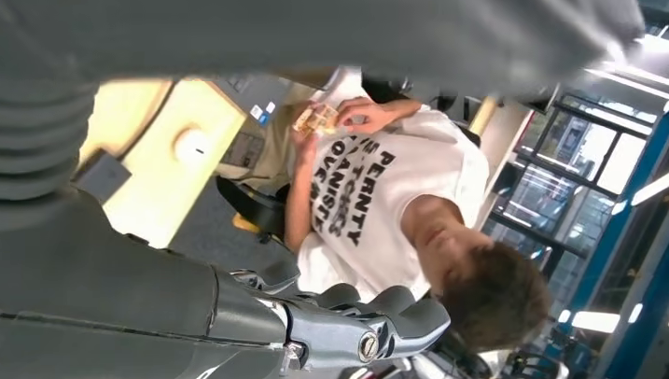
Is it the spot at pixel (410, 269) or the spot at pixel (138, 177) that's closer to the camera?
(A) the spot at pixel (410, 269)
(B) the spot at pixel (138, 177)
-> (B)
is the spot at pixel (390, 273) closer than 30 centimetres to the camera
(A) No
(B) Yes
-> (A)
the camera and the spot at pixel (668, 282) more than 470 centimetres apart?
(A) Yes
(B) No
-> (B)
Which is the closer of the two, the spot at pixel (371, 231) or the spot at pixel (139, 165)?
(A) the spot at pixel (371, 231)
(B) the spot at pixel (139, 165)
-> (B)
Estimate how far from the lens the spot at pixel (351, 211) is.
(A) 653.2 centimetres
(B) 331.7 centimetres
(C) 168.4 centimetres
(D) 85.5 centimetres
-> (D)
